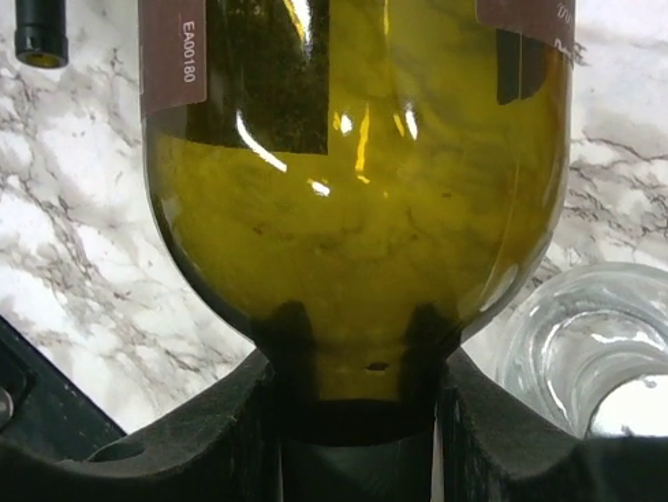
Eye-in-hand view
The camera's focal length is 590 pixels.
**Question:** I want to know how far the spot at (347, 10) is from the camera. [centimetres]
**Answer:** About 8.1 centimetres from the camera.

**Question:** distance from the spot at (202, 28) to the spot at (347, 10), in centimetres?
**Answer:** I get 2.3 centimetres.

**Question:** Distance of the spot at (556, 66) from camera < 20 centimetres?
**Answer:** Yes

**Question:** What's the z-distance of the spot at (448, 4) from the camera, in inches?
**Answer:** The camera is 3.2 inches from the spot at (448, 4).

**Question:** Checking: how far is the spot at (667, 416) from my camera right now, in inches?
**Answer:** It's 4.4 inches away.

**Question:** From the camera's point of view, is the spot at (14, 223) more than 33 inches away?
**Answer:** No

